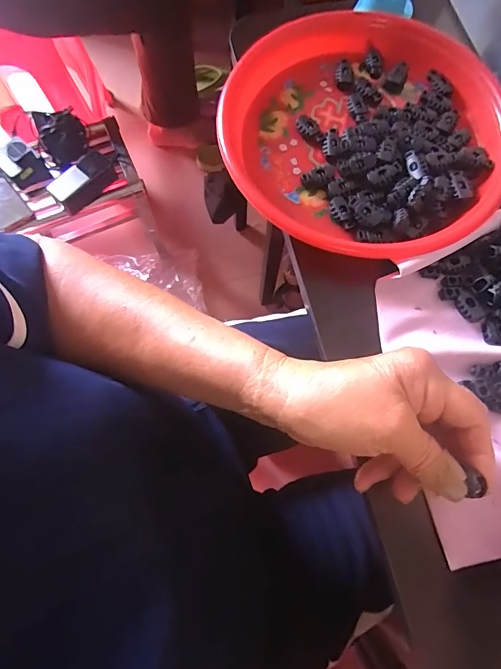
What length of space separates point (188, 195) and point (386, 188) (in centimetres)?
98.0

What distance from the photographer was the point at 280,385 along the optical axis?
0.777 feet

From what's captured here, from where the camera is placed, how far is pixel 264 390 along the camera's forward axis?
238 mm

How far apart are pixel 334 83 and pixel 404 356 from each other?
0.280 meters

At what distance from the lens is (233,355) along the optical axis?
0.837 ft

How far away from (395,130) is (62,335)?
31.0 centimetres

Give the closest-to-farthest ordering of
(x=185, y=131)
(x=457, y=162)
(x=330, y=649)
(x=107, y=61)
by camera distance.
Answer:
(x=457, y=162) → (x=330, y=649) → (x=185, y=131) → (x=107, y=61)

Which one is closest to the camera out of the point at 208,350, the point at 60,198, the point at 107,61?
the point at 208,350

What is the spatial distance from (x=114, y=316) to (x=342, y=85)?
288mm

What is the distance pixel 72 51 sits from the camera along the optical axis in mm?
1042

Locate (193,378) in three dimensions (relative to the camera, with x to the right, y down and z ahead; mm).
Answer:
(-37, 29, 266)

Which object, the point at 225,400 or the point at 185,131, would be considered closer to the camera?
the point at 225,400

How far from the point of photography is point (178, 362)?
26.6 centimetres

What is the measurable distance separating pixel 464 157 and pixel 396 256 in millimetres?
117

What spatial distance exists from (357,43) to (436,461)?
37.5cm

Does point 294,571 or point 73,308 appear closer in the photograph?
point 73,308

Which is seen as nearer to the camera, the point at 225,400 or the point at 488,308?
the point at 225,400

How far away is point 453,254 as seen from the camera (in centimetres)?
31.2

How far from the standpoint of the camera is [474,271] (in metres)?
0.312

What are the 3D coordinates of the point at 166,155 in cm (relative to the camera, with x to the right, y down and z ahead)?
(-25.7, -54.6, 123.9)

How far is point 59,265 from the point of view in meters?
0.299

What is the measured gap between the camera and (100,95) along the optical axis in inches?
50.25

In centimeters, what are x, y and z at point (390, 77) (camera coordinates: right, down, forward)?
(12.5, -22.9, 36.1)
